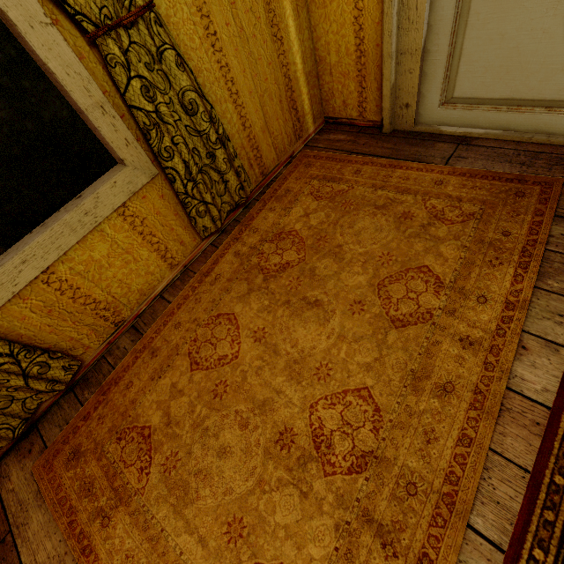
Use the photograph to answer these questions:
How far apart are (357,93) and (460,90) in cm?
69

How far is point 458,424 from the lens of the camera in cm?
103

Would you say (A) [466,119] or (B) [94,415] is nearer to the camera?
(B) [94,415]

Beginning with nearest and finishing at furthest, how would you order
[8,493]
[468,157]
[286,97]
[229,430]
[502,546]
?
[502,546] → [229,430] → [8,493] → [468,157] → [286,97]

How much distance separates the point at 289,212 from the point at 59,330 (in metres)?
1.48

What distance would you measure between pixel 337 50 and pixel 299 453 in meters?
2.47

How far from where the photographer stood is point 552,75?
1479 millimetres

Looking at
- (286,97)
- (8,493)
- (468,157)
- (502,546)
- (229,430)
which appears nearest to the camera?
(502,546)

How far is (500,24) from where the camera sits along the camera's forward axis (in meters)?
1.45

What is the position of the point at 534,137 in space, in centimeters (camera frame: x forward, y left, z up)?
(169, -151, 86)

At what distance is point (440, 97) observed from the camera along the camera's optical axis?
1860 millimetres

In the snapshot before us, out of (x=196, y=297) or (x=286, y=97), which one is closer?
(x=196, y=297)

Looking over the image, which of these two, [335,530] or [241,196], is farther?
[241,196]

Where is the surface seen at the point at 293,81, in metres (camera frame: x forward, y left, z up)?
(2.02, -0.08, 1.44)

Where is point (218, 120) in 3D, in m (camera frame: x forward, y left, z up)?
(1.58, 0.36, 0.90)

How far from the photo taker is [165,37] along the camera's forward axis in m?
1.24

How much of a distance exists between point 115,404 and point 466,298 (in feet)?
5.91

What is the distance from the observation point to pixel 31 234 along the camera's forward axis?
127 centimetres

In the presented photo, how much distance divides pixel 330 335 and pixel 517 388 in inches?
28.6

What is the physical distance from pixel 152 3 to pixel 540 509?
2.30 metres

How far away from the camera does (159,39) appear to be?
1.22 meters

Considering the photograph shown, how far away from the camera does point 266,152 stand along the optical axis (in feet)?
6.84

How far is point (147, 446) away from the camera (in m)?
1.29
